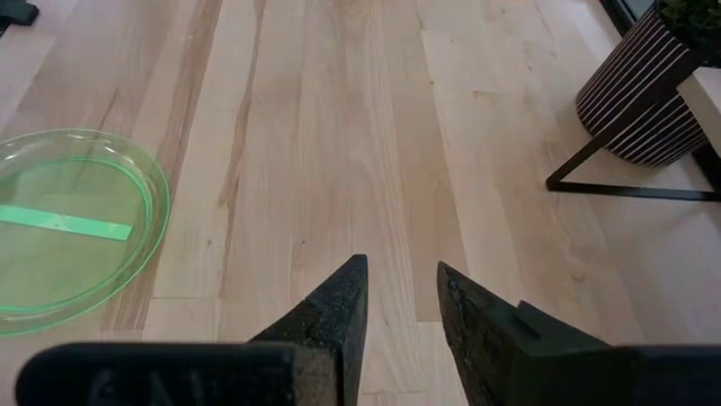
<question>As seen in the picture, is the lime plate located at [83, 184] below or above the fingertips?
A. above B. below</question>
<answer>A</answer>
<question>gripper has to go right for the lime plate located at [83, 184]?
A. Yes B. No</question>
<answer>B</answer>
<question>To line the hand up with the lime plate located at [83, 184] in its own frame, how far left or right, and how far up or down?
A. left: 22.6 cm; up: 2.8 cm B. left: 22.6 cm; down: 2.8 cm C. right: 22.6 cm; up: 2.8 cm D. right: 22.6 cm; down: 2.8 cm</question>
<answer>B</answer>
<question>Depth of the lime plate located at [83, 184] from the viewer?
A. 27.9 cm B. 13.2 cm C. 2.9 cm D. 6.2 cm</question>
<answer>A</answer>
